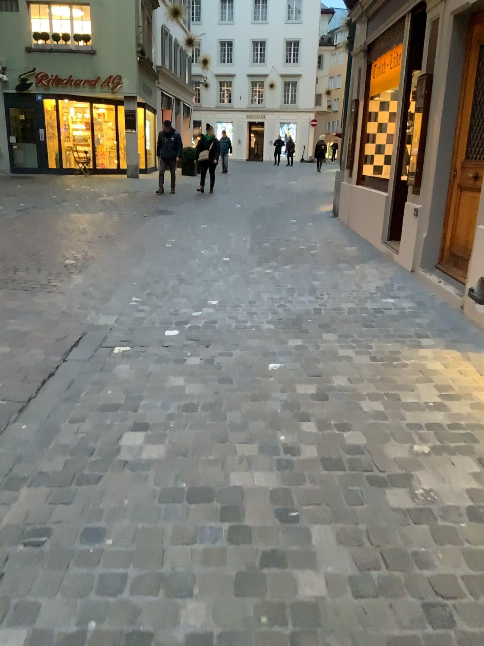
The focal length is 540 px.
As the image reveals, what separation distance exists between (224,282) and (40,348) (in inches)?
75.7

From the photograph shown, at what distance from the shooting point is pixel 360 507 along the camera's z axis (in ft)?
6.37

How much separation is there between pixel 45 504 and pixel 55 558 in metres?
0.30

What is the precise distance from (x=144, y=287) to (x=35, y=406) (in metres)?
2.15

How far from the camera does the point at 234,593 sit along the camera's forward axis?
1.57 m

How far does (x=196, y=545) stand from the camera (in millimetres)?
1761

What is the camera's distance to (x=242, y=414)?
103 inches

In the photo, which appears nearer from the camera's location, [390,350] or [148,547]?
[148,547]

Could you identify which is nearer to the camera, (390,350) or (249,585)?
(249,585)

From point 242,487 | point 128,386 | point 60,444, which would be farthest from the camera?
point 128,386

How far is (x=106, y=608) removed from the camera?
5.00 feet

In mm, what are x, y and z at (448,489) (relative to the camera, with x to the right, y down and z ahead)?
(785, 655, 2025)

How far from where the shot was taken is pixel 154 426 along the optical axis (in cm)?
251

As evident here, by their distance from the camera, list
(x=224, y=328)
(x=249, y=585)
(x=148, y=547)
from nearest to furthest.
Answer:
(x=249, y=585) < (x=148, y=547) < (x=224, y=328)

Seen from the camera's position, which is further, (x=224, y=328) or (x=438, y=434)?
(x=224, y=328)

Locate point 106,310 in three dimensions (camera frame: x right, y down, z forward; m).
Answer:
(-1.04, -0.04, 4.14)

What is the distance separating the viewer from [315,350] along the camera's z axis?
11.1 feet

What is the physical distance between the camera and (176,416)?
2602mm

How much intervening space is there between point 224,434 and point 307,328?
1503mm

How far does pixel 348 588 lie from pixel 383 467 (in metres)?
0.66

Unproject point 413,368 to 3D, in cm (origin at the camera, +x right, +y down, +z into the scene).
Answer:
(99, 30, 308)

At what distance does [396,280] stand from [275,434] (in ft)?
9.52

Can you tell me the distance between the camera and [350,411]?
2.62 m
